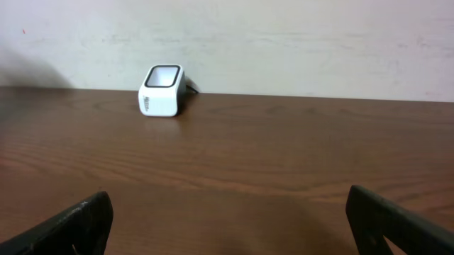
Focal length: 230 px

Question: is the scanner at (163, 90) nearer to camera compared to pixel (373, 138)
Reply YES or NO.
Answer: NO

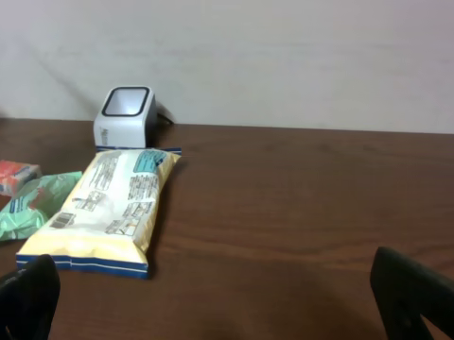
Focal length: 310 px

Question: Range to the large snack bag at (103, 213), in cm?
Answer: Depth: 32.8 centimetres.

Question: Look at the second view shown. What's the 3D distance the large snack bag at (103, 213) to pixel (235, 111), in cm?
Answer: About 34.4 centimetres, straight-line.

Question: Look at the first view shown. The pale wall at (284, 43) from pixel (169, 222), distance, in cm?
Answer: ~44.2 centimetres

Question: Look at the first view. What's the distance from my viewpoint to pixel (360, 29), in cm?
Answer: It's about 48.2 centimetres away.

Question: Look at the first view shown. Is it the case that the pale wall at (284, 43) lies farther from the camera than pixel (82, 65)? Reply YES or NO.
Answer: NO

